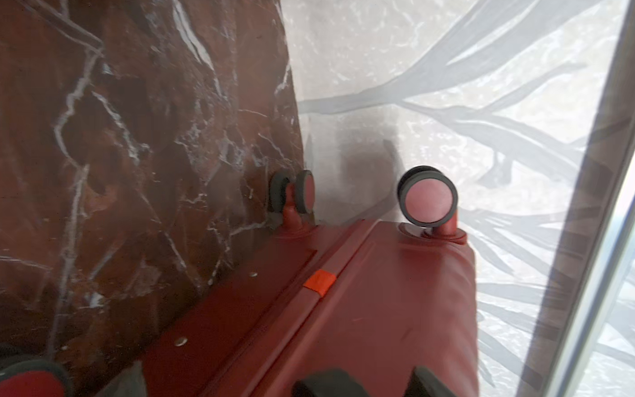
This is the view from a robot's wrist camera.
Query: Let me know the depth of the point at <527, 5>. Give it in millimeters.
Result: 360 millimeters
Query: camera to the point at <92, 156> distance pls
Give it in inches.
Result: 7.6 inches
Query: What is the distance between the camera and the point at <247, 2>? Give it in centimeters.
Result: 34.4 centimeters
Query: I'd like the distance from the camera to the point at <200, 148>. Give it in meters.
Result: 0.286 meters
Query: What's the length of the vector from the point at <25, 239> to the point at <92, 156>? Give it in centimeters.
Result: 6.4 centimeters
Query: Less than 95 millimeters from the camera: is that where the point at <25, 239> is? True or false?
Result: false
